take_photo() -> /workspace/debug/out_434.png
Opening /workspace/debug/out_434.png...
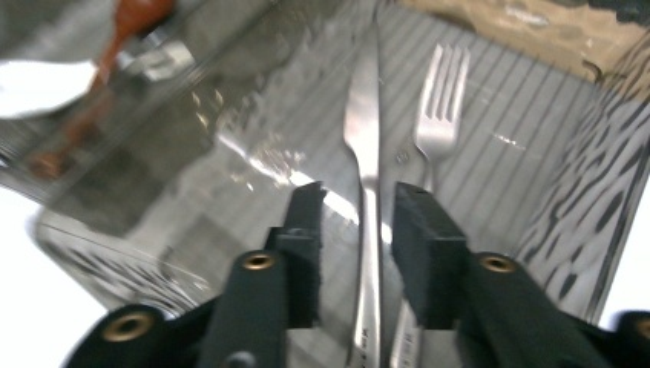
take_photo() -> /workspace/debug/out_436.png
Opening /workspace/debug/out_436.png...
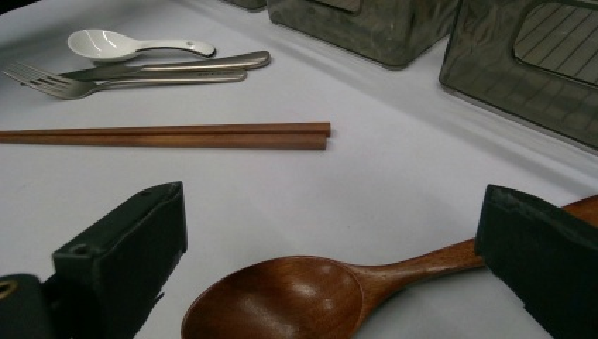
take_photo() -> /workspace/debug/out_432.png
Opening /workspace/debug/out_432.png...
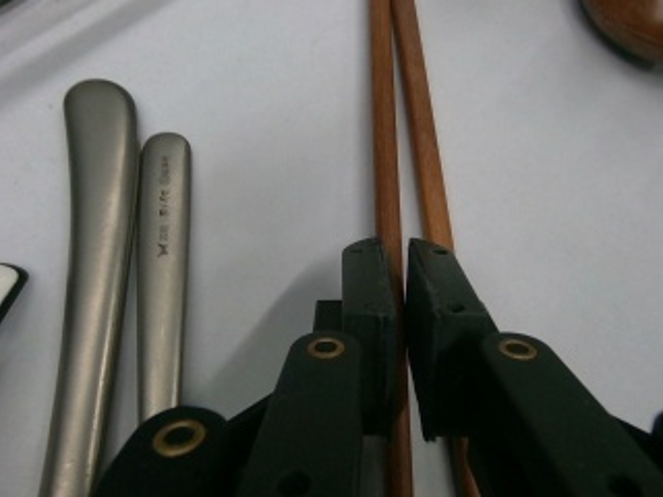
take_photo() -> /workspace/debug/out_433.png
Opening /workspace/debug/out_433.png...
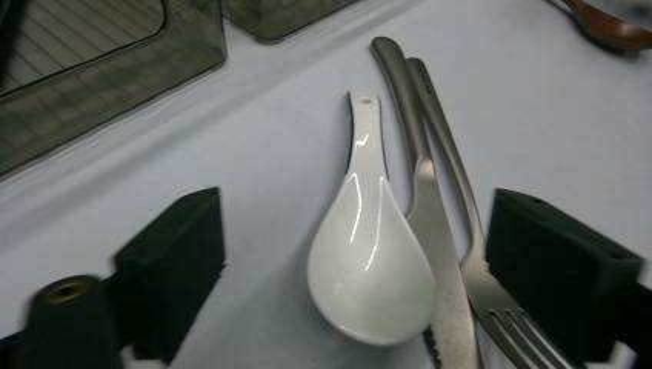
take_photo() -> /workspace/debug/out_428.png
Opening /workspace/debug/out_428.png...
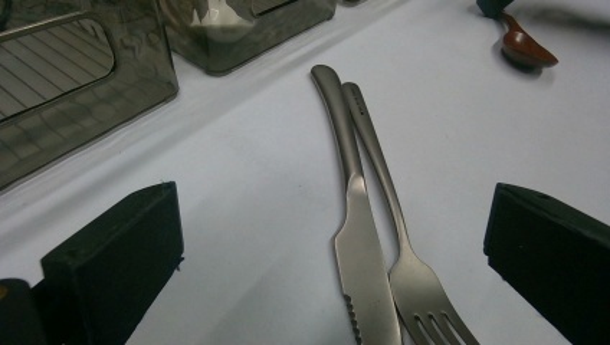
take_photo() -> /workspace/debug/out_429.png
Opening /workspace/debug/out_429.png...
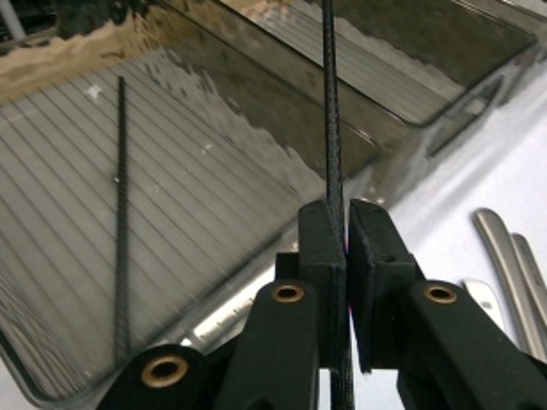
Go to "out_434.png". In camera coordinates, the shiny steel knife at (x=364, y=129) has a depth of 195 mm.
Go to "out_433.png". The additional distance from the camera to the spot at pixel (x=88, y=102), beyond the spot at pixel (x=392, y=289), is 33 mm.
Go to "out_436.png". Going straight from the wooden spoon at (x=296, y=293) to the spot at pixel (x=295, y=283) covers 4 mm.
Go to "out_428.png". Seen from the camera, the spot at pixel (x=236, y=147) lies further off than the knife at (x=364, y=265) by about 40 mm.
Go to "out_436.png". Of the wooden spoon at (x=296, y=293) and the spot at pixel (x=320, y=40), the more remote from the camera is the spot at pixel (x=320, y=40).
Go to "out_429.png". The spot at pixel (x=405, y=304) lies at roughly 70 mm from the camera.
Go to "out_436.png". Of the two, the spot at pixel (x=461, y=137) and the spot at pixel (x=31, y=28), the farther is the spot at pixel (x=31, y=28).
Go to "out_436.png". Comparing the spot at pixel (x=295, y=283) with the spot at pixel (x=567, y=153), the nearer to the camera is the spot at pixel (x=295, y=283).
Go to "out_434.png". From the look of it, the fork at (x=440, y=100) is 204 mm from the camera.
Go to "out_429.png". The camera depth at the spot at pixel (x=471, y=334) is 58 mm.
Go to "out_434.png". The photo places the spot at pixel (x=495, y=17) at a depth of 217 mm.
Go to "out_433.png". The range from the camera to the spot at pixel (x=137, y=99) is 158 mm.
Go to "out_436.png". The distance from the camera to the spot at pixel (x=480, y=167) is 151 mm.
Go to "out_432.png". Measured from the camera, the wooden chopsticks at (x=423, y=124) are 132 mm away.
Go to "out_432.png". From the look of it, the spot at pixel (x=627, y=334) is 118 mm from the camera.
